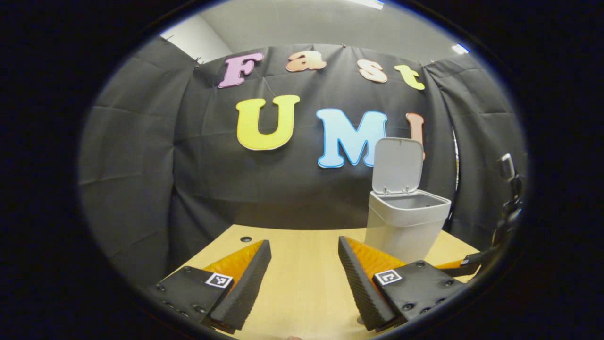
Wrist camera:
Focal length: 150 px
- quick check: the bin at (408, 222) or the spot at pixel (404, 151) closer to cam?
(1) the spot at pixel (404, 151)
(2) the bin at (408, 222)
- (2) the bin at (408, 222)
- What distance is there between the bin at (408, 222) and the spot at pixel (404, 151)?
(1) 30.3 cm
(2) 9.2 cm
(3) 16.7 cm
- (1) 30.3 cm
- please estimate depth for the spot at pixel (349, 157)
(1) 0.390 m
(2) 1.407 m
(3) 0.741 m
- (3) 0.741 m
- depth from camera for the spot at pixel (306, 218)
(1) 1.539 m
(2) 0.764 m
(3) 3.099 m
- (2) 0.764 m
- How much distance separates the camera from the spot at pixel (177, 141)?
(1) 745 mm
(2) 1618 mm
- (1) 745 mm
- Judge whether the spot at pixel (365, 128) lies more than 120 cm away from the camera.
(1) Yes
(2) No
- (2) No
